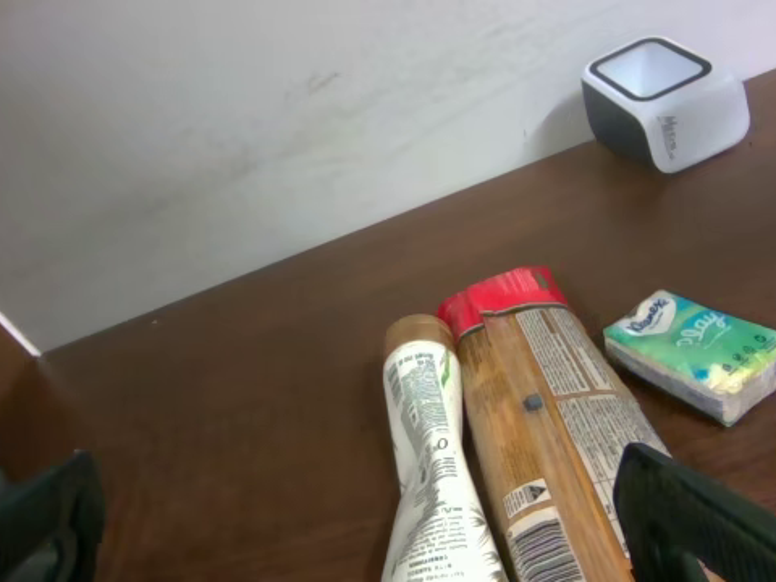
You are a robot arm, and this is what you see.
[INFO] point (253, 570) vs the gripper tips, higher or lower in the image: Lower.
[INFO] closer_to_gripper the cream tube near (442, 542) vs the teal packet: The cream tube.
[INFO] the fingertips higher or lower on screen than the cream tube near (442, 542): Higher.
